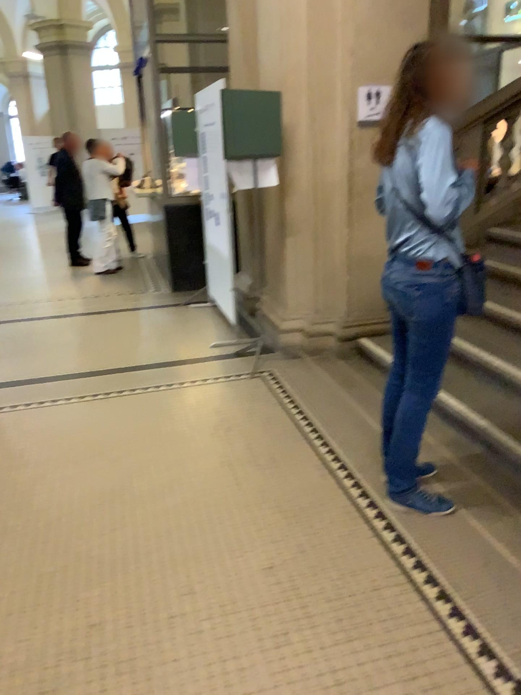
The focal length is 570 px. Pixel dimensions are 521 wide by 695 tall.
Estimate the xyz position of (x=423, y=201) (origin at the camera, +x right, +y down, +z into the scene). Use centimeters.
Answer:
(56, -50, 197)

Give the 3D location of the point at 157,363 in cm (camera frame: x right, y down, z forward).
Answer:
(-77, 14, 421)

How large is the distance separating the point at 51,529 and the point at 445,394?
211 cm

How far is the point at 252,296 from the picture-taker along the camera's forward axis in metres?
4.71

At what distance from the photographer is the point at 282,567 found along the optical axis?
213 cm

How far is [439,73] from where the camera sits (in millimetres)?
2043

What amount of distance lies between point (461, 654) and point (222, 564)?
869mm

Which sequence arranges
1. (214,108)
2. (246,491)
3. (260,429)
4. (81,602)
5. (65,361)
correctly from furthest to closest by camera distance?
(65,361) > (214,108) > (260,429) > (246,491) > (81,602)

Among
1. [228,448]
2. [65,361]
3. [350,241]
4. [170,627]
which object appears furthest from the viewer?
[65,361]

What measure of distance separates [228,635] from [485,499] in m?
1.29

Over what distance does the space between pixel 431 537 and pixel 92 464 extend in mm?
1669

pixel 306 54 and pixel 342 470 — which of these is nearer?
pixel 342 470

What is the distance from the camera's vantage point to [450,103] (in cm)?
212

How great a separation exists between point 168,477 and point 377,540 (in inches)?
41.0

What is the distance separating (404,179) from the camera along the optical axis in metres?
2.05

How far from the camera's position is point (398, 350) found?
7.66 feet

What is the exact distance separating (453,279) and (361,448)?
1.13 meters

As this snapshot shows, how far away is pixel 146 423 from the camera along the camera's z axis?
3330 millimetres

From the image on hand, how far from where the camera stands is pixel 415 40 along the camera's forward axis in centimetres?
369

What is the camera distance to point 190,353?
14.4 ft

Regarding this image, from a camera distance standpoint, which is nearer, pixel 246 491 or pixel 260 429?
pixel 246 491

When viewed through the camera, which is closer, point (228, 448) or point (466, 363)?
point (228, 448)

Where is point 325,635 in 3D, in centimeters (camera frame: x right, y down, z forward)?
(20, 93, 183)
